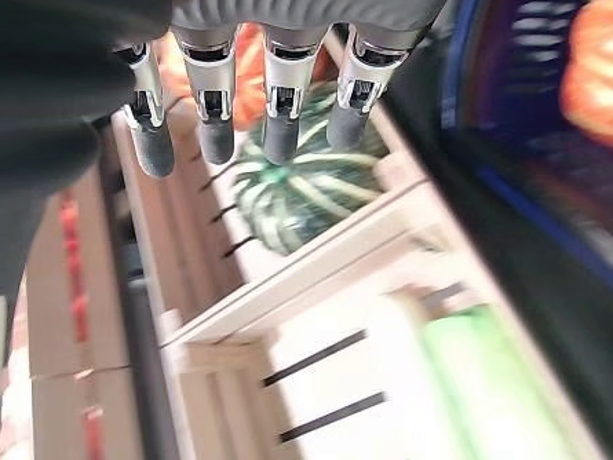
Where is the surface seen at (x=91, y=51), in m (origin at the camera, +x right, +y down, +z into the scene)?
(-0.028, -0.023, 0.055)

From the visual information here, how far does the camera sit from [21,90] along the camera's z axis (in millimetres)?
47

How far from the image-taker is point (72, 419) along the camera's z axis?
46.6cm

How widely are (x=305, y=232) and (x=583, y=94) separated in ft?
0.94

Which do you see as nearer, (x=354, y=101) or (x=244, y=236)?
(x=354, y=101)

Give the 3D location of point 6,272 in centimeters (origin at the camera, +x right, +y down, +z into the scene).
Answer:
(-4.3, 0.6, 5.7)

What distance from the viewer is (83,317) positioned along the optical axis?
0.55m

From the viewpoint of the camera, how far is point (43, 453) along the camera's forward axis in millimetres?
426

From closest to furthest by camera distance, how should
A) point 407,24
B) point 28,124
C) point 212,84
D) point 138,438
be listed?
point 28,124, point 407,24, point 212,84, point 138,438

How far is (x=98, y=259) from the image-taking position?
0.62 m

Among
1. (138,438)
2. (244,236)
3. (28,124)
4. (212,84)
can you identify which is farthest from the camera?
(244,236)

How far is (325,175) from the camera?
50.2 centimetres

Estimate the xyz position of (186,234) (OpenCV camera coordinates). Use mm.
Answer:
(-202, 7, 714)

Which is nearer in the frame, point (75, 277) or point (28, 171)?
point (28, 171)

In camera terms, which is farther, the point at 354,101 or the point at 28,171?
the point at 354,101

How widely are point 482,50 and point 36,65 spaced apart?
52.7 centimetres

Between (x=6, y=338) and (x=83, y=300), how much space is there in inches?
22.23

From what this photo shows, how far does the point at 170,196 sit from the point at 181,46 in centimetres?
63.2

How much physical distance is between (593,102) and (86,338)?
0.60 m

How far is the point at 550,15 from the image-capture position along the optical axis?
493mm

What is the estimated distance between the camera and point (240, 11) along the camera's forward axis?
0.09 m

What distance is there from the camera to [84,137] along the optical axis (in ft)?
0.20

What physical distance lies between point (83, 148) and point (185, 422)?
522 millimetres
